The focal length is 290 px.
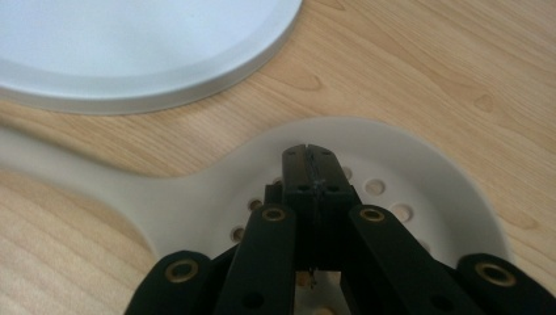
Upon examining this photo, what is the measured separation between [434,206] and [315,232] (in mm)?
76

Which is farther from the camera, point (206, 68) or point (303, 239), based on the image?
point (206, 68)

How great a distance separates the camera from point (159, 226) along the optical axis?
112 mm

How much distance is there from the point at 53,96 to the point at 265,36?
99 mm

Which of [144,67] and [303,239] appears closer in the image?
[303,239]

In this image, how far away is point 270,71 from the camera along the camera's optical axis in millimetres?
152

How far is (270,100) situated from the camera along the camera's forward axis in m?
0.146

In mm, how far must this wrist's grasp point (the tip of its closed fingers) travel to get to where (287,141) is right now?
17

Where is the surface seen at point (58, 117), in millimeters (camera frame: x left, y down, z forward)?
(95, -17, 122)

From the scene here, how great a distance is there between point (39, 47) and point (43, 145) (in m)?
0.043

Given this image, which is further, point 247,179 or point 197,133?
point 197,133

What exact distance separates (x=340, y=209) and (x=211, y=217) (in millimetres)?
44

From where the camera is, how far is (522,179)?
6.18 inches

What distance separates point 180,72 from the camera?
0.130 meters

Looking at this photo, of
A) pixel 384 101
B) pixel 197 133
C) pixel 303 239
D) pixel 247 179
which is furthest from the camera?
pixel 384 101

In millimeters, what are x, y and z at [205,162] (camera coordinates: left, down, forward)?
(32, 2, 125)

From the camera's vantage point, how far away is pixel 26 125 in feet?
0.390

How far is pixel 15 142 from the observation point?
0.378ft

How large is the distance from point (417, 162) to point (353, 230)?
0.078 metres

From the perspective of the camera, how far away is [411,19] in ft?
0.625

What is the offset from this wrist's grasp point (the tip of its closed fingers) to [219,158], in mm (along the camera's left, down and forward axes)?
(33, -6, 9)

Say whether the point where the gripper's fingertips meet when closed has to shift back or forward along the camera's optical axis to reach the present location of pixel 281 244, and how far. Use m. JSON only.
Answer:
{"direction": "back", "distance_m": 0.050}

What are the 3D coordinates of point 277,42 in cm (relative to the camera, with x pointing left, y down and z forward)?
(0.0, -6.1, 15.1)

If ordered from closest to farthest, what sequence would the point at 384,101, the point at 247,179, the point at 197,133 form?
the point at 247,179 → the point at 197,133 → the point at 384,101

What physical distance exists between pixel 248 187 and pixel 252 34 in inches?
3.29

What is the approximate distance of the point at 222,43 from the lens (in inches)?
5.58

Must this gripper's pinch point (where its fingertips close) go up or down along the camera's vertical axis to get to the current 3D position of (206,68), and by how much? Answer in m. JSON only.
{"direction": "up", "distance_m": 0.048}
